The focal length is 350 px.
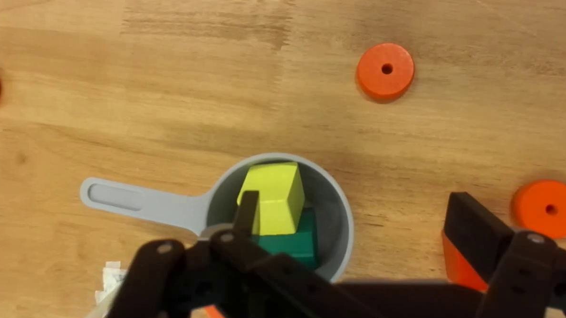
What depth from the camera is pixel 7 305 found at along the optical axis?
29.4 cm

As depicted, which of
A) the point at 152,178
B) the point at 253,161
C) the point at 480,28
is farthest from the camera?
the point at 152,178

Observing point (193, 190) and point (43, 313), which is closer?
point (193, 190)

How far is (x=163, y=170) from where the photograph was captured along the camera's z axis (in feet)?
0.890

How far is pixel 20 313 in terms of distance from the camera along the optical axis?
0.292 m

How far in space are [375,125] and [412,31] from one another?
6.9 centimetres

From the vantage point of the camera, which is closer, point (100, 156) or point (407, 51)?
point (407, 51)

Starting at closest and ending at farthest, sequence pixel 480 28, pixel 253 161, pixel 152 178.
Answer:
pixel 253 161
pixel 480 28
pixel 152 178

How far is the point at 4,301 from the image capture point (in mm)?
295

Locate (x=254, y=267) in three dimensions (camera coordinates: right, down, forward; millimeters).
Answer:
(-8, 29, 92)

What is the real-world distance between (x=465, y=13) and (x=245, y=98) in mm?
161

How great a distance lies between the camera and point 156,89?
0.273 m

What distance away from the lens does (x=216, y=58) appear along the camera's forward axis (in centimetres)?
26.5

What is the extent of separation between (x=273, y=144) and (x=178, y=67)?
0.095 metres

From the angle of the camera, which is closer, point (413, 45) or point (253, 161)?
point (253, 161)

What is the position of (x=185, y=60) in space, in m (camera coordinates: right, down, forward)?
(-0.075, -0.076, 0.269)

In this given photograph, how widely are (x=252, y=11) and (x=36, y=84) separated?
19.0 centimetres

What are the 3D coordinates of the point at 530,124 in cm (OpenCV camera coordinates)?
(16.1, -2.2, 22.6)

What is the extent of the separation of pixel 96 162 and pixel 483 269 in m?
0.274

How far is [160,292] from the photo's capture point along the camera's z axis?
0.290 feet

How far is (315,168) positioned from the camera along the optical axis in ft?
0.632

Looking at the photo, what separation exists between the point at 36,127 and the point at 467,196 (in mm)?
320

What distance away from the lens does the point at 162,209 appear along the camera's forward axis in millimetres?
207
